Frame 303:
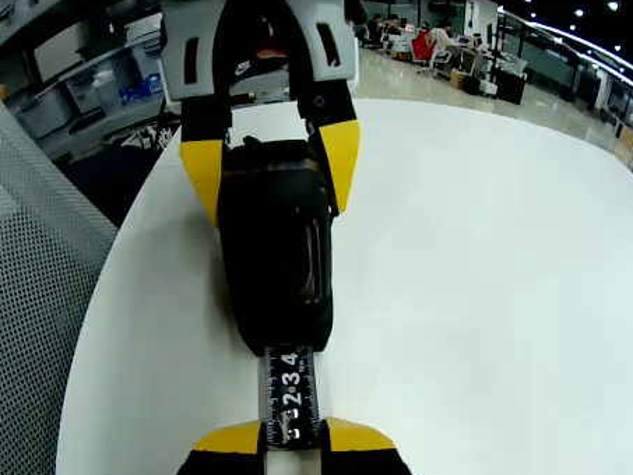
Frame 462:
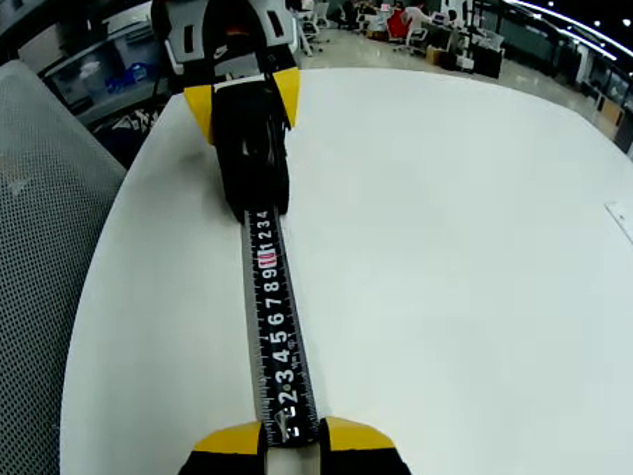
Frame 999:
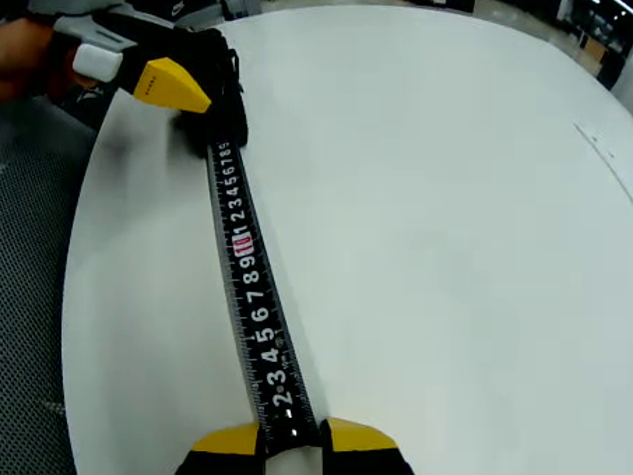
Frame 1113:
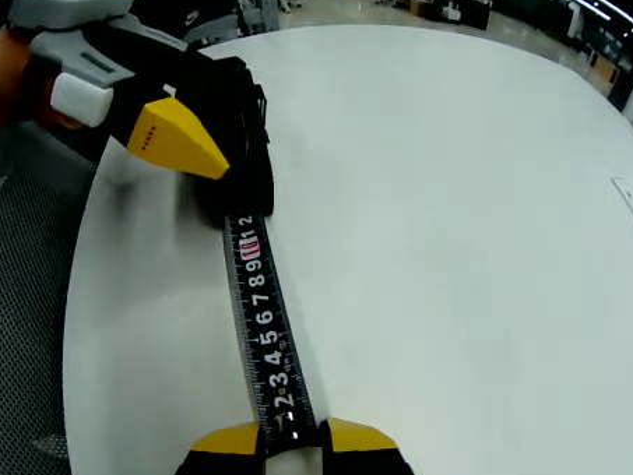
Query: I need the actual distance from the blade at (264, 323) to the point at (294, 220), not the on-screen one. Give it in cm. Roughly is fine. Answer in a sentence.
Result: It's about 7 centimeters.
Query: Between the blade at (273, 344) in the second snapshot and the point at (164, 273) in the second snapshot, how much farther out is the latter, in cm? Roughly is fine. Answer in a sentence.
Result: Depth difference is 5 centimeters.
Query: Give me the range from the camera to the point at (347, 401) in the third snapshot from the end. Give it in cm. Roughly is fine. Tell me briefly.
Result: Roughly 12 centimeters from the viewpoint.
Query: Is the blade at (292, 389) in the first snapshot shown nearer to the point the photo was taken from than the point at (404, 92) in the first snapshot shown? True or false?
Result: True.
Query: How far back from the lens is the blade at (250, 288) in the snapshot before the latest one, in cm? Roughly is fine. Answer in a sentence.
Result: It's 14 centimeters away.
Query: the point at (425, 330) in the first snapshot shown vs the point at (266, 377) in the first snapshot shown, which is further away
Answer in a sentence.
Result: I think the point at (425, 330) in the first snapshot shown.
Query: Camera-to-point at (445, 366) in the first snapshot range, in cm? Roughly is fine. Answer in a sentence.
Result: The camera is 13 centimeters from the point at (445, 366) in the first snapshot.
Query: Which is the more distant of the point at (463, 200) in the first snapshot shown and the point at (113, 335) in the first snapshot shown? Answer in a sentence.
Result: The point at (463, 200) in the first snapshot shown is more distant.
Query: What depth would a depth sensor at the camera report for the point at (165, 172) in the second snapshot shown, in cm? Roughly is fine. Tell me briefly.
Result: Around 27 centimeters.
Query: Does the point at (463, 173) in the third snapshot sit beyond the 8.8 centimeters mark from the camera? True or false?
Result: True.
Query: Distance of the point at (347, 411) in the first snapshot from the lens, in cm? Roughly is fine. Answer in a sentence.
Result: That's 12 centimeters.
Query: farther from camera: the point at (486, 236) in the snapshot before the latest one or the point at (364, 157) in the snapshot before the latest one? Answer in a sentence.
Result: The point at (364, 157) in the snapshot before the latest one is further away.
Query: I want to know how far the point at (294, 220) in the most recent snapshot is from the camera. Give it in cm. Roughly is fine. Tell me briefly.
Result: Somewhere near 18 centimeters.
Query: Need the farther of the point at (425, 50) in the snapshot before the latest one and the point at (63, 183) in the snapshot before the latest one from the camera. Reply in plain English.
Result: The point at (425, 50) in the snapshot before the latest one, by depth.
